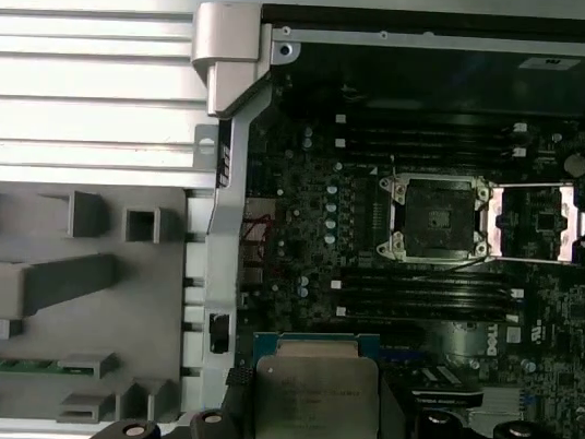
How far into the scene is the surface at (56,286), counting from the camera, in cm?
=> 28.2 cm
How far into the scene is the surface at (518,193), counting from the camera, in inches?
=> 14.4 in
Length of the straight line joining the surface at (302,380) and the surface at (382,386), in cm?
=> 2.7 cm
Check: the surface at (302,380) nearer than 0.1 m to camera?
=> Nope
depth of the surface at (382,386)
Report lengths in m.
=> 0.146 m
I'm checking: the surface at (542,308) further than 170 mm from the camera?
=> Yep
